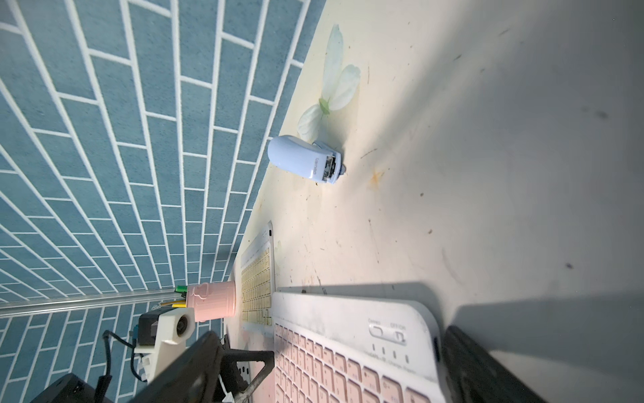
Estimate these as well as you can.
How far is pixel (x=152, y=375) from me, looking through this camera? Depth: 24cm.
Which of pixel (x=97, y=166) and pixel (x=190, y=265) is at the front, depth-wise? I'd say pixel (x=97, y=166).
What's the range from the camera to pixel (x=150, y=173)? Depth: 39cm.
Need the closer of pixel (x=304, y=255) and pixel (x=122, y=216) to the camera. Looks like pixel (x=304, y=255).
how far between pixel (x=429, y=357) and pixel (x=97, y=166) I get 49cm.
please estimate depth for pixel (x=429, y=357) 10cm, roughly.
how far pixel (x=304, y=255) from pixel (x=152, y=375) Roughly 20cm in a straight line.
Between pixel (x=190, y=265) and pixel (x=122, y=216), how far is it? Straight line: 31cm.
